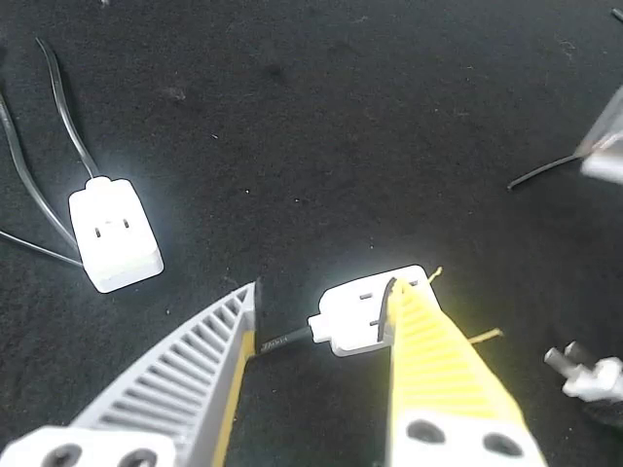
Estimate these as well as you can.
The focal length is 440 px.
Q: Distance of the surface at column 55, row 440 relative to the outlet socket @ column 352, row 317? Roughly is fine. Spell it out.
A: Fourteen centimetres
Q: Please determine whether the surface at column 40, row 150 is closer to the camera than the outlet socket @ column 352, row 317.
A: No
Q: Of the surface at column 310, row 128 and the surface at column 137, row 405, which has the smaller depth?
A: The surface at column 137, row 405
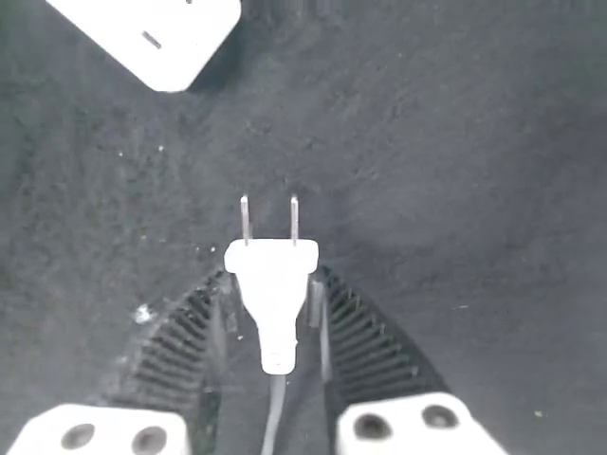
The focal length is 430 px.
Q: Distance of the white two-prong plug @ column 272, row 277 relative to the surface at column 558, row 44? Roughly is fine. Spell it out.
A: Eleven centimetres
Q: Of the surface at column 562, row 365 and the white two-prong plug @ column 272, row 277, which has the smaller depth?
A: The white two-prong plug @ column 272, row 277
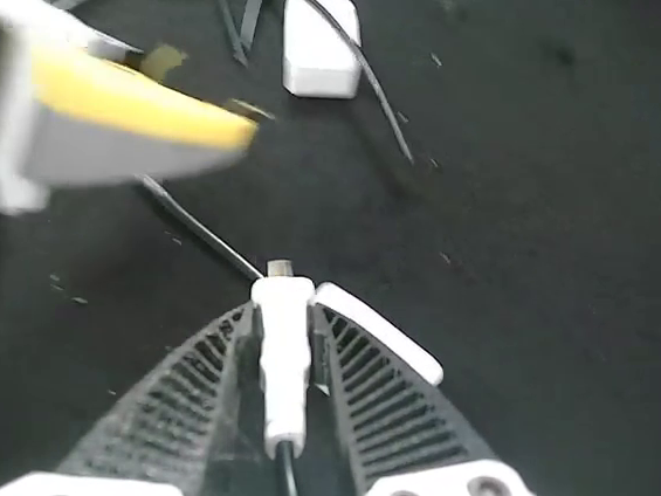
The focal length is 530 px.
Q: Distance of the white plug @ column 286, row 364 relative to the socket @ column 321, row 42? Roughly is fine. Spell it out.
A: Fifteen centimetres
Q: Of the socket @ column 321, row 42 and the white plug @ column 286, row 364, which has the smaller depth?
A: The white plug
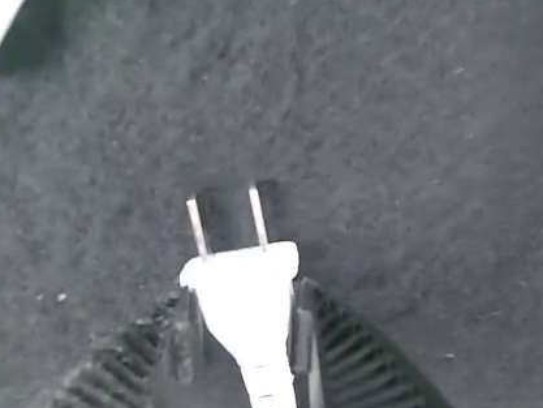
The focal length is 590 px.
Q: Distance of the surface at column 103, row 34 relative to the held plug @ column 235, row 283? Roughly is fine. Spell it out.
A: Five centimetres
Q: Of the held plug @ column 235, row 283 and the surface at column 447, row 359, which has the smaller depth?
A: The held plug @ column 235, row 283
